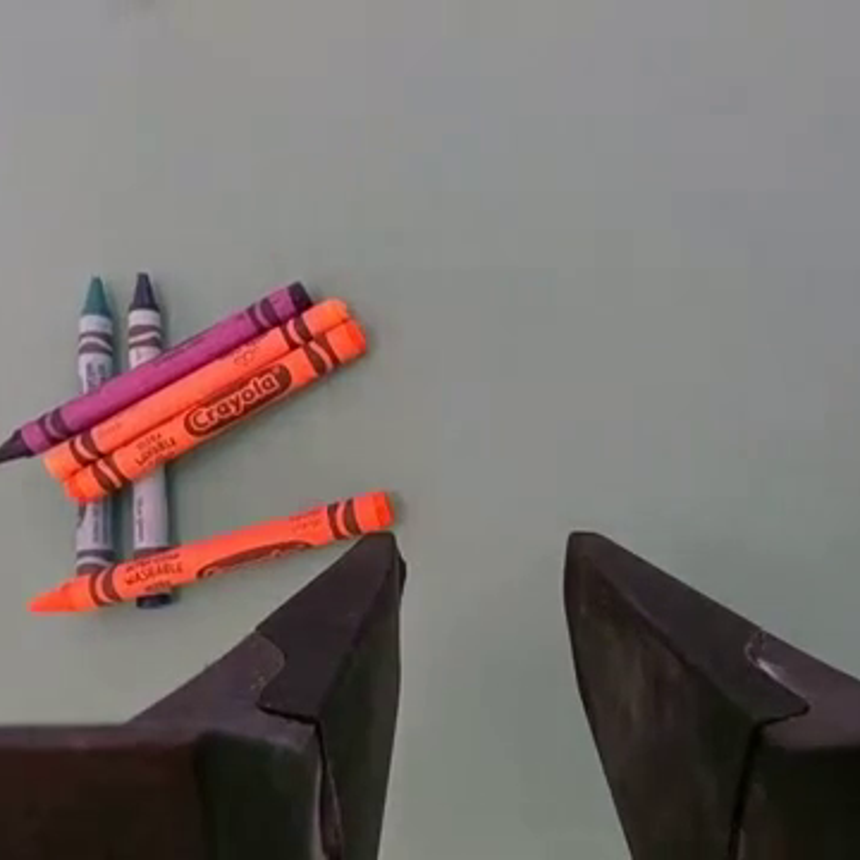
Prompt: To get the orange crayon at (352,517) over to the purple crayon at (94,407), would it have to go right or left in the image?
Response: Left.

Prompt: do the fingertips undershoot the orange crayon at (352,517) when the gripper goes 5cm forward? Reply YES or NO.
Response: YES.

